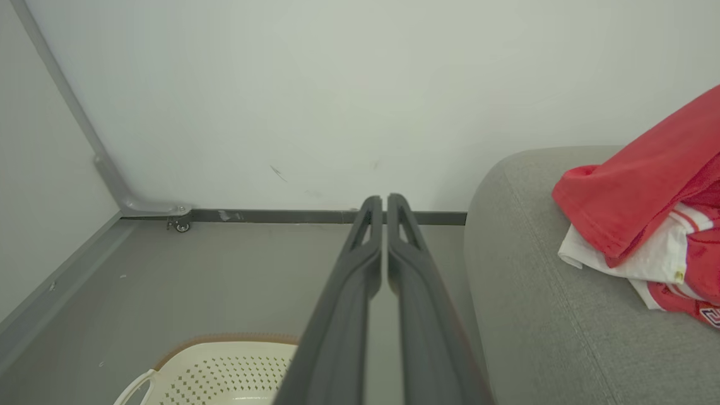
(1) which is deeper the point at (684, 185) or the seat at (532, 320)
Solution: the seat at (532, 320)
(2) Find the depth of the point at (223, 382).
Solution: approx. 22.6in
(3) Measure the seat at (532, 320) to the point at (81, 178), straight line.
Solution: approx. 43.3in
